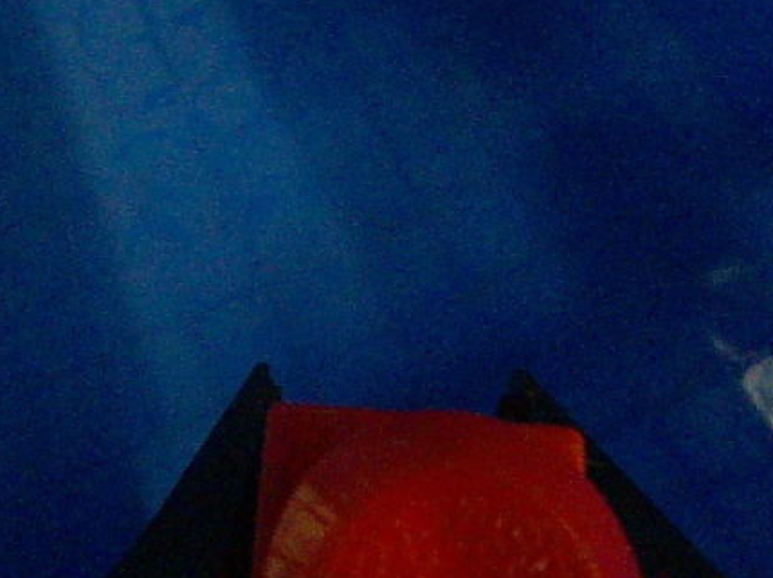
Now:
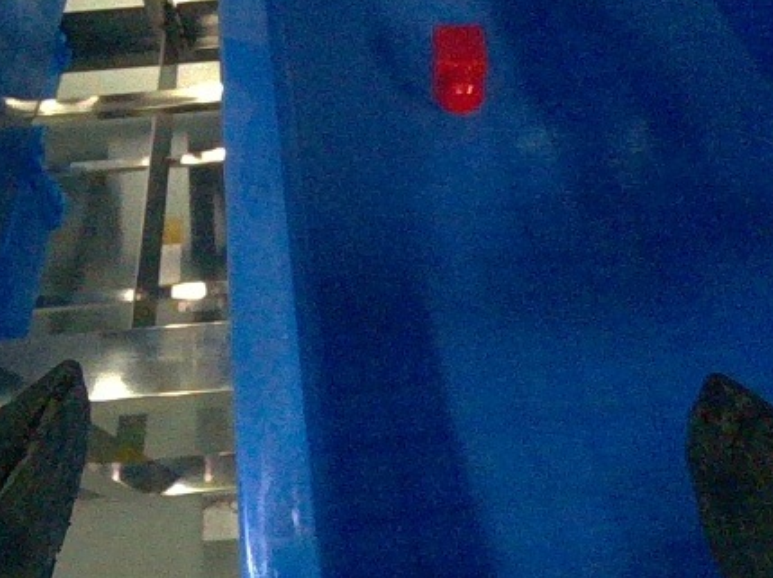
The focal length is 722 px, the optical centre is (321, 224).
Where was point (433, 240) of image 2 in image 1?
[147, 378]
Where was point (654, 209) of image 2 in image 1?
[472, 216]
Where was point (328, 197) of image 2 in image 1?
out of view
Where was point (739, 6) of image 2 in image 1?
out of view
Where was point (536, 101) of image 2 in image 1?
[267, 70]
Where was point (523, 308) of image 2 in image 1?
hidden
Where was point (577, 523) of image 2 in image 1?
out of view
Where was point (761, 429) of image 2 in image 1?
on the gripper
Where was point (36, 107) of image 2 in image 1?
out of view
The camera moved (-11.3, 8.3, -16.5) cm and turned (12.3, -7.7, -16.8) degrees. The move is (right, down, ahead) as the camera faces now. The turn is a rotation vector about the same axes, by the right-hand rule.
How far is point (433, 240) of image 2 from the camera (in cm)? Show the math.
In image 1: (147, 378)
Lens distortion: small
Without the rotation = (147, 378) rotated by (-12.3, 7.7, 16.8) degrees = (177, 495)
Disparity in x = 177 − 433 = -256 px
Pixels from centre = 177 − 321 = -144 px
Depth = (focal length × move right − pixels from centre × move ahead) / disparity = (722 × (-11.3) − (-144) × (-16.5)) / (-256) = (-8158.6 − 2376) / (-256) = -10534.6 / (-256) = 41.2 cm
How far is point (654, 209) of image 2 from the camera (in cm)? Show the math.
In image 1: (472, 216)
Lens distortion: small
Without the rotation = (472, 216) rotated by (-12.3, 7.7, 16.8) degrees = (554, 436)
Disparity in y = 436 − 209 = 227 px
Pixels from centre = 436 − 224 = 212 px
Depth = (focal length × move down − pixels from centre × move ahead) / disparity = (722 × 8.3 − 212 × (-16.5)) / 227 = (5992.6 − (-3498)) / 227 = 9490.6 / 227 = 41.8 cm
